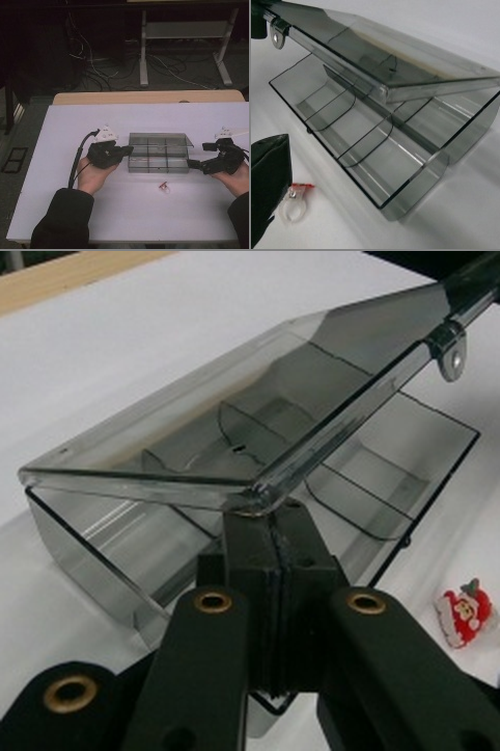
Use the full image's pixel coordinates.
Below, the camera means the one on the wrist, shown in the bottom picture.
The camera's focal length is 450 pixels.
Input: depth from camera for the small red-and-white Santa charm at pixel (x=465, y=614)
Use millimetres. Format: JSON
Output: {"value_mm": 193}
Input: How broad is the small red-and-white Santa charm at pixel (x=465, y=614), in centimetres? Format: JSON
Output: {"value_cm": 2.5}
